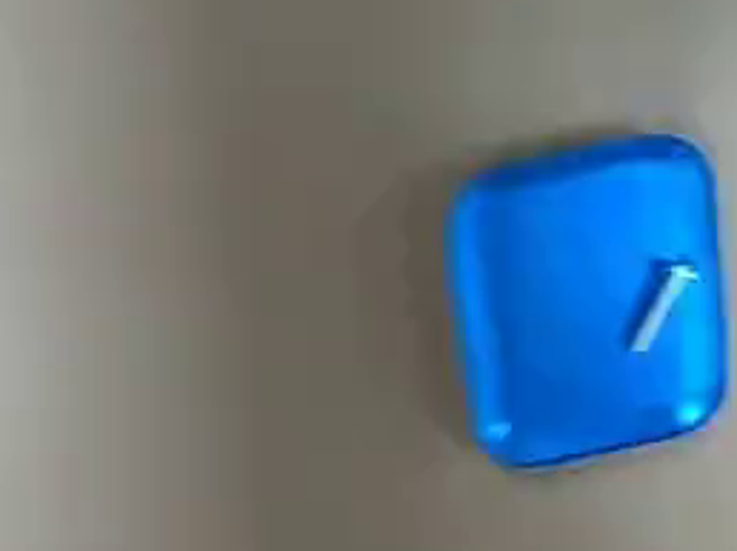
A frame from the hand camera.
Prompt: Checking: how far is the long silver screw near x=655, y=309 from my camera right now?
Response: 38.8 centimeters

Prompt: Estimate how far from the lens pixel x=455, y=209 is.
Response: 38.2 centimeters

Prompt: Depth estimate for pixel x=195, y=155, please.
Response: 37.5 centimeters

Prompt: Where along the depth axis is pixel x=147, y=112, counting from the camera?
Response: 36.9 centimeters

